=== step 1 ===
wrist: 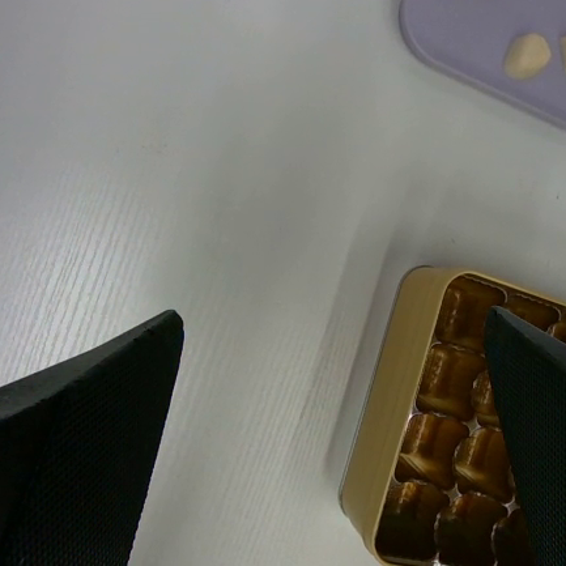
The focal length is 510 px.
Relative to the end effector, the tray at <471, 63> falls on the right.
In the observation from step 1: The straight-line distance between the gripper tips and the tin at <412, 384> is 17.0 cm.
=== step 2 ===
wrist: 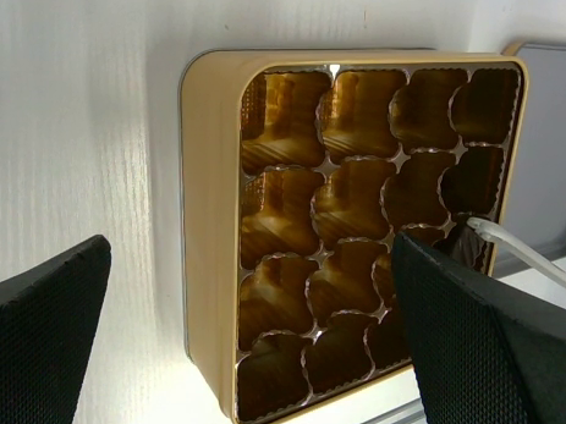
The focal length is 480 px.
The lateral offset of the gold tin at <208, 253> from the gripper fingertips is 1.8 cm to the left.
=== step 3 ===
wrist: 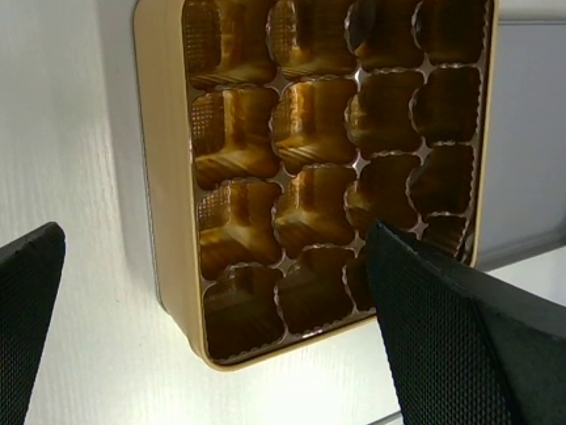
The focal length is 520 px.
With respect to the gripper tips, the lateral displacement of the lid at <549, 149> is 27.2 cm to the right.
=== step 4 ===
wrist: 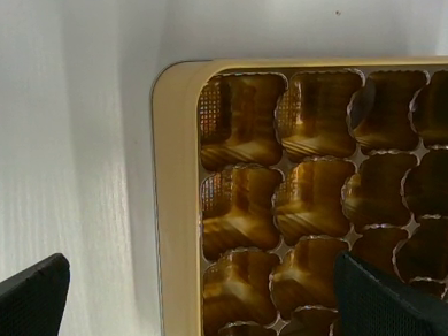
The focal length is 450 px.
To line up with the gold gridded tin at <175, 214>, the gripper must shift left.
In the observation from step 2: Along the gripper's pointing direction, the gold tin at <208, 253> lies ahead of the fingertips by 3.2 cm.
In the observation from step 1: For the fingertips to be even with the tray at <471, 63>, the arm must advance 25.7 cm.
